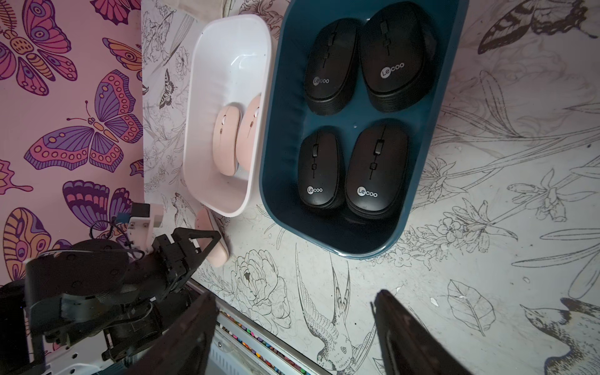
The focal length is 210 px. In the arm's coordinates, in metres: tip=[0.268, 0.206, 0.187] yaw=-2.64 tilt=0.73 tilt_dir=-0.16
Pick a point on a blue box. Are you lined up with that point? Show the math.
Blue box: at (351, 236)
Going straight down, the gripper lands at: (375, 236)
Offset right in the picture ≈ -0.028 m
Offset up in the picture ≈ -0.007 m
Picture right, in the arm's axes = (cos(yaw), sin(yaw)) = (cos(-2.64), sin(-2.64)) = (-0.877, -0.481)
Picture up, in the arm's axes = (-sin(yaw), cos(yaw)) = (0.481, -0.877)
Move = offset right × picture right + offset up × picture up = -0.028 × (-0.877, -0.481) + (-0.007) × (0.481, -0.877) = (0.021, 0.020) m
New position = tip + move = (0.268, 0.206) + (0.021, 0.020) = (0.289, 0.226) m
Distance to move = √(0.021² + 0.020²) = 0.029 m
Lined up (within 0.02 m)? 0.029 ≥ 0.02, so no
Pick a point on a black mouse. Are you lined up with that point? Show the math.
Black mouse: at (332, 67)
Going straight down, the gripper lands at: (375, 236)
Offset right in the picture ≈ -0.053 m
Offset up in the picture ≈ 0.168 m
Picture right, in the arm's axes = (cos(yaw), sin(yaw)) = (cos(-2.64), sin(-2.64)) = (-0.877, -0.481)
Picture up, in the arm's axes = (-sin(yaw), cos(yaw)) = (0.481, -0.877)
Move = offset right × picture right + offset up × picture up = -0.053 × (-0.877, -0.481) + 0.168 × (0.481, -0.877) = (0.127, -0.122) m
New position = tip + move = (0.268, 0.206) + (0.127, -0.122) = (0.395, 0.084) m
Distance to move = √(0.127² + (-0.122)²) = 0.176 m
Lined up (within 0.02 m)? 0.176 ≥ 0.02, so no
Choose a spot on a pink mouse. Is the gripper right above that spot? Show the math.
Pink mouse: at (228, 117)
Going straight down, the gripper lands at: (375, 236)
Offset right in the picture ≈ -0.250 m
Offset up in the picture ≈ 0.145 m
Picture right, in the arm's axes = (cos(yaw), sin(yaw)) = (cos(-2.64), sin(-2.64)) = (-0.877, -0.481)
Picture up, in the arm's axes = (-sin(yaw), cos(yaw)) = (0.481, -0.877)
Move = offset right × picture right + offset up × picture up = -0.250 × (-0.877, -0.481) + 0.145 × (0.481, -0.877) = (0.289, -0.007) m
New position = tip + move = (0.268, 0.206) + (0.289, -0.007) = (0.557, 0.199) m
Distance to move = √(0.289² + (-0.007)²) = 0.289 m
Lined up (within 0.02 m)? 0.289 ≥ 0.02, so no
